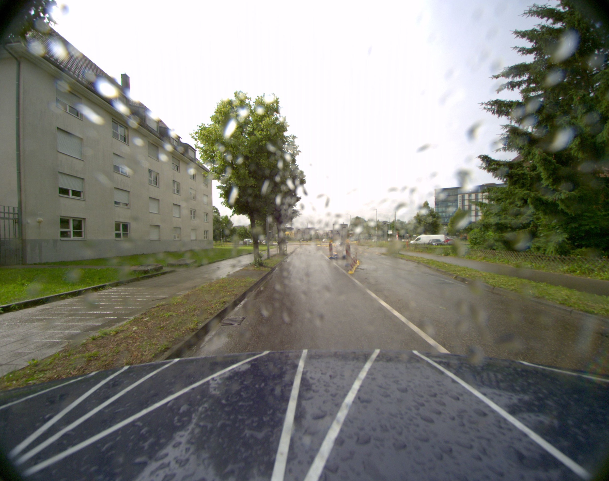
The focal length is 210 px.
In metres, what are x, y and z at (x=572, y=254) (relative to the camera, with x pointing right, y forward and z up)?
(12.68, 10.16, -0.57)

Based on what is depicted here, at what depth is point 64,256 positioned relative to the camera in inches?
524

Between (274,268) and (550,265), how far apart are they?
532 inches

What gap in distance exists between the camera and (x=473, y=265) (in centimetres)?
1227

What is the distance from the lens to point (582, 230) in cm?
1016

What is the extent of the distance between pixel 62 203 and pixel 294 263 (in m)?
15.0

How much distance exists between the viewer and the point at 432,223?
7336cm

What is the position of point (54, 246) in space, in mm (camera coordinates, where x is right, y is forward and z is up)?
(-15032, 12810, -182)

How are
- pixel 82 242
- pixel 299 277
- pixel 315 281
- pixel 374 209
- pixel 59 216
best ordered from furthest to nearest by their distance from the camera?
1. pixel 374 209
2. pixel 82 242
3. pixel 59 216
4. pixel 299 277
5. pixel 315 281

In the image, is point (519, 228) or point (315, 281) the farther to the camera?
point (519, 228)

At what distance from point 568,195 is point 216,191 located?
16.3 m

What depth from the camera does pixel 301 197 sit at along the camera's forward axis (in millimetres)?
20813

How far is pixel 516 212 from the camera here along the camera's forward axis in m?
13.2

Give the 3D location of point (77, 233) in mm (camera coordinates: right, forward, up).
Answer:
(-16697, 15657, 661)

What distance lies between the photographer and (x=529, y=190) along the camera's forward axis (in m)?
12.4

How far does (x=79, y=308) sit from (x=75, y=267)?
31.9 ft

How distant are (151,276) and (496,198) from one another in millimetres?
20877

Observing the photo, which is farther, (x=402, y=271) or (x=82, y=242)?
(x=82, y=242)

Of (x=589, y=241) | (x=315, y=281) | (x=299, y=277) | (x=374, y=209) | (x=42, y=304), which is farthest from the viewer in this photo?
(x=374, y=209)

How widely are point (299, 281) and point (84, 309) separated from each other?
6074 mm

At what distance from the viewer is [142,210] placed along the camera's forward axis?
64.9ft

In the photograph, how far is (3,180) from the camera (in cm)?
1147

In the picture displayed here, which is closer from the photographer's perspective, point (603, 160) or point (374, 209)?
point (603, 160)
